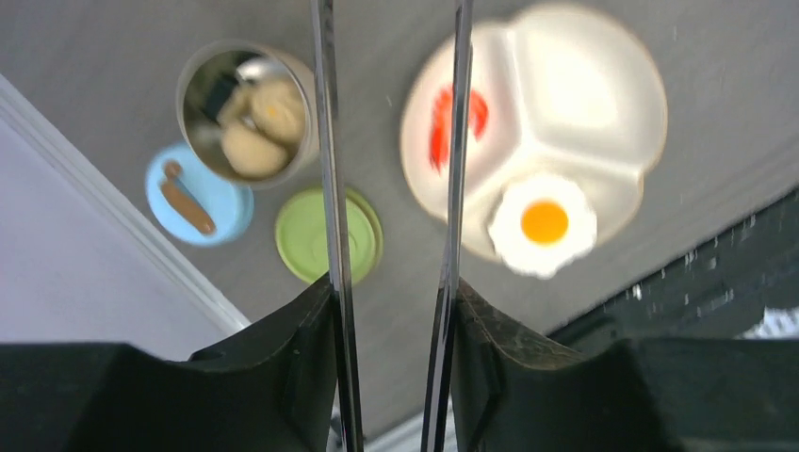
1. To line the green lid at (301, 233) up vertically with the fried egg at (542, 228) in the picture, must the green lid at (301, 233) slide to the left?
no
2. Putting the fried egg at (542, 228) into the spot the green lid at (301, 233) currently occupies means moving it which way in the image, right or left?
left
